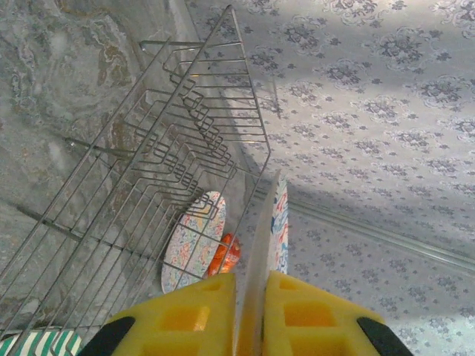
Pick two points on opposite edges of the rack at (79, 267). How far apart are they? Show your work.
Actual span ≈ 48.3 cm
Edge pixels: (41, 326), (245, 62)
Span in the image = sqrt((245 - 41)^2 + (326 - 62)^2) = 334 px
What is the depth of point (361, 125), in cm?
51.8
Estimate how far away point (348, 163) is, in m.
0.646
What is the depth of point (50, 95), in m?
0.279
